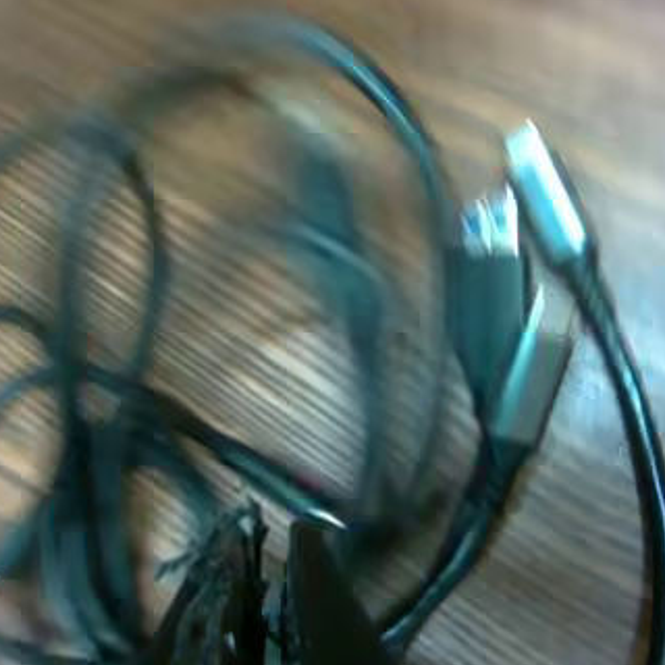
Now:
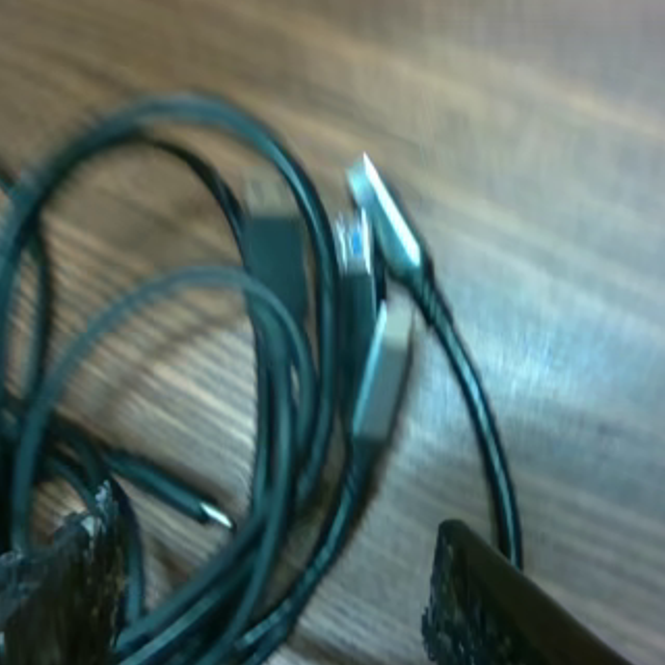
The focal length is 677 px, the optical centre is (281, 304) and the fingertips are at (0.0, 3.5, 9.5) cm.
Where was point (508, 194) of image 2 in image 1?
out of view
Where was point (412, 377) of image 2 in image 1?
[565, 379]
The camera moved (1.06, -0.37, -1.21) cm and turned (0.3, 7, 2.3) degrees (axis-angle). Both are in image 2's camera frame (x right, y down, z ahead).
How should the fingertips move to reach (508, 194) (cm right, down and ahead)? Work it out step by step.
Match in image 1: out of view, so can't triangulate
Estimated depth: about 16.7 cm
Right of the camera = (x - centre x) * depth / focal length = (508 - 281) * 16.7 / 677 = 5.6 cm
Down from the camera = (y - centre y) * depth / focal length = (194 - 304) * 16.7 / 677 = -2.7 cm
Offset = (right, down, depth) - fingertips = (5.6, -2.7, 16.7) - (0.0, 3.5, 9.5) = (5.6, -6.2, 7.2) cm
Between the fingers? no
